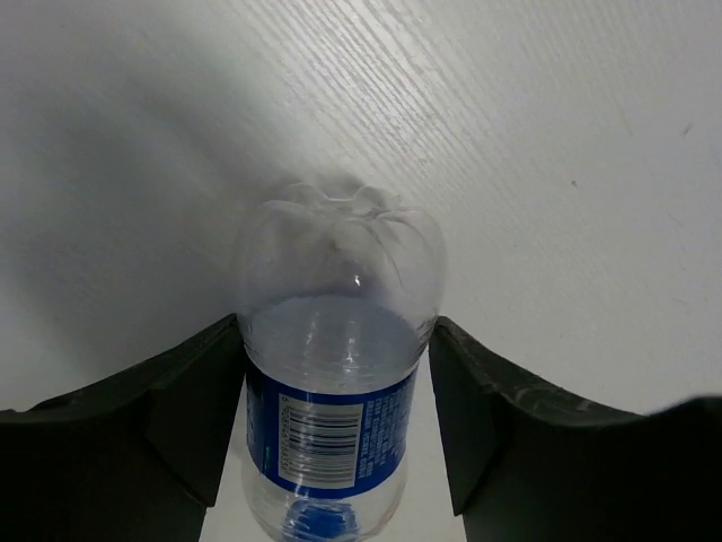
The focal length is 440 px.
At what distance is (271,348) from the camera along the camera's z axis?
0.417 ft

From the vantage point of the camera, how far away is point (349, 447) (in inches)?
4.91

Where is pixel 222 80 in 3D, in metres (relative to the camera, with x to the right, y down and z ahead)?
(-0.040, -0.060, 0.135)

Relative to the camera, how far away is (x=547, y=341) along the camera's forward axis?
0.212 metres

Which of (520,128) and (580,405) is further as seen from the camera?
(520,128)

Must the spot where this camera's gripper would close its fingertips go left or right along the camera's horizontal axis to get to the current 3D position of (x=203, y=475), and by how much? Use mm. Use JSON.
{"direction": "left", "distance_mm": 31}

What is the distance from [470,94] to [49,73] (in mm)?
131

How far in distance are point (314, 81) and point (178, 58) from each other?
1.60 inches

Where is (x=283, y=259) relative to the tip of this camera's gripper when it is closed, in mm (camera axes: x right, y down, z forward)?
(-19, -22, 9)

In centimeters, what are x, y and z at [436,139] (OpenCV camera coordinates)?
(3.0, -4.9, 15.8)

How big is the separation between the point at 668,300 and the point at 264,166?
8.17 inches

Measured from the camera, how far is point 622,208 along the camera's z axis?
0.190 m

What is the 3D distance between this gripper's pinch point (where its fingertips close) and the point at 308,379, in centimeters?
3.2

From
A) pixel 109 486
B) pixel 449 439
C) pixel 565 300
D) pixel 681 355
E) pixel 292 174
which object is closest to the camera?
pixel 109 486

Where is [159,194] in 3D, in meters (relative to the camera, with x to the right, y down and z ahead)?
(-0.063, -0.026, 0.144)

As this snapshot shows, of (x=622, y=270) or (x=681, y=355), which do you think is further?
(x=681, y=355)

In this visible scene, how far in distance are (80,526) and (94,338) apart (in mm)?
108

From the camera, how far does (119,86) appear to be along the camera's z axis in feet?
0.424

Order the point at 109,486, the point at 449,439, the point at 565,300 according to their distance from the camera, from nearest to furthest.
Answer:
the point at 109,486
the point at 449,439
the point at 565,300

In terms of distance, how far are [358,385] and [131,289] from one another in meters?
0.090

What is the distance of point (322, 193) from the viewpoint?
15.7 centimetres

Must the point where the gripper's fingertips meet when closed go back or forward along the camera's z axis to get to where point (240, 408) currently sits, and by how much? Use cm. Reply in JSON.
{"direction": "forward", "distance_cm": 3.5}

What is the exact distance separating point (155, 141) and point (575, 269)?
0.582 ft

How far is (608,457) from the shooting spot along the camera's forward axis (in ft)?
0.156

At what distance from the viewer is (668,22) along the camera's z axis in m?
0.160

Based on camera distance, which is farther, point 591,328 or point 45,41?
point 591,328

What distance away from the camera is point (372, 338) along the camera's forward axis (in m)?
0.130
